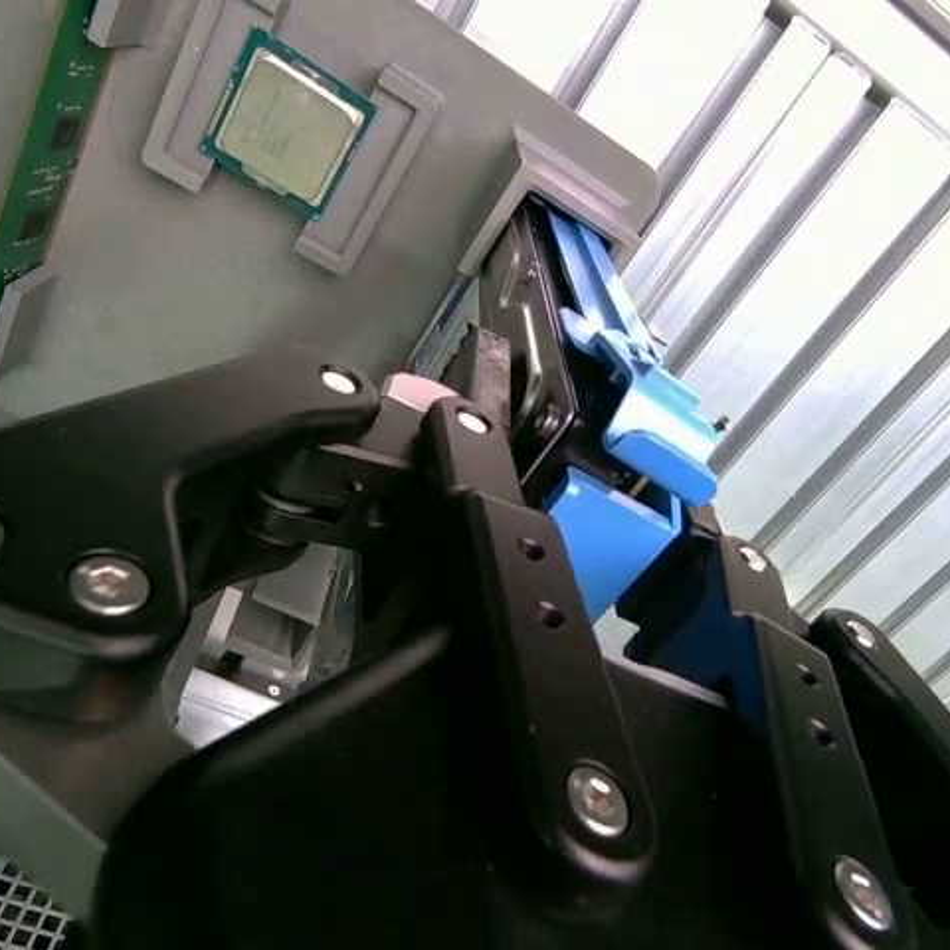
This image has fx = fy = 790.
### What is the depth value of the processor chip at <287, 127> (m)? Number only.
0.214

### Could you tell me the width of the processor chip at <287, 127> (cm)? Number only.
3.6

